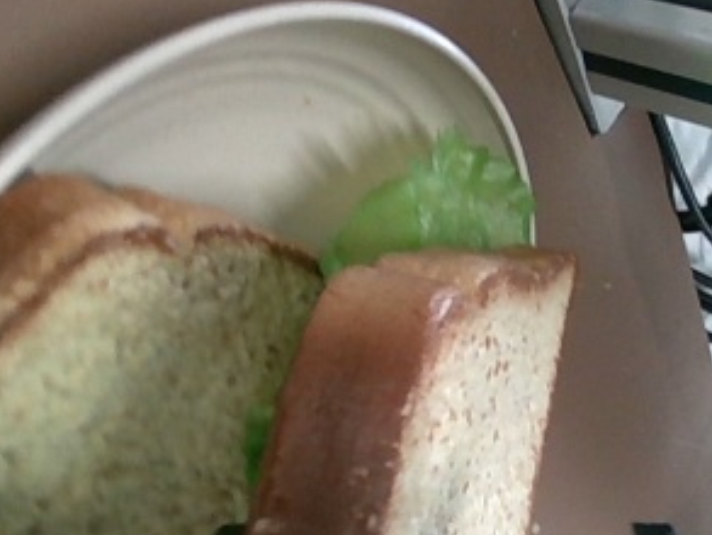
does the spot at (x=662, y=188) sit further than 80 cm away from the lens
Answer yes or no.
No.
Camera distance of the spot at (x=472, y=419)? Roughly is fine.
Approximately 16 cm.
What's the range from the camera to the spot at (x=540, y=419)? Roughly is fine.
Approximately 21 cm.
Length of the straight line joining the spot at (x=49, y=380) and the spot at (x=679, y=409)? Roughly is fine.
Approximately 44 cm.
